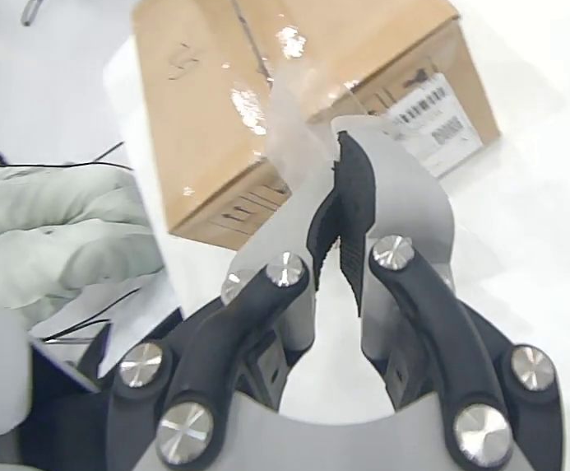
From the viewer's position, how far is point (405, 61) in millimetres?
211

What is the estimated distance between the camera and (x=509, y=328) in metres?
0.293

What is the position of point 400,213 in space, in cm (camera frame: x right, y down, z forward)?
(2.7, -0.5, 9.1)

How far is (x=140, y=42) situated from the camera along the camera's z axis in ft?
1.354

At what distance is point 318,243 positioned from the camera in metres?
0.097

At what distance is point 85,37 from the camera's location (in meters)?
2.380

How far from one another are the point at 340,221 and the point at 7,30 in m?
4.029

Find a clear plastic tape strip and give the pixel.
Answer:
(293, 130)

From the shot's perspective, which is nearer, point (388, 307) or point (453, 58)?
point (388, 307)

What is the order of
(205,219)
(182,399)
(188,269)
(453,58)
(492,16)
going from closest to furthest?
1. (182,399)
2. (453,58)
3. (205,219)
4. (492,16)
5. (188,269)

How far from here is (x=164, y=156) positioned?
1.071ft

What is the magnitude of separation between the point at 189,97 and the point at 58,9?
317.6 centimetres

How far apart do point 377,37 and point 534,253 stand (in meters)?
0.208

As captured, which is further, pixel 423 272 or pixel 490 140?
pixel 490 140

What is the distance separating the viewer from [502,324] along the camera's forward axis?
297mm

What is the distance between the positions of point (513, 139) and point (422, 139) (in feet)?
0.348

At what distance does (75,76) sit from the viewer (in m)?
2.301

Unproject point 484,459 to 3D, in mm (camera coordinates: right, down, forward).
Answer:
(28, 32, 57)
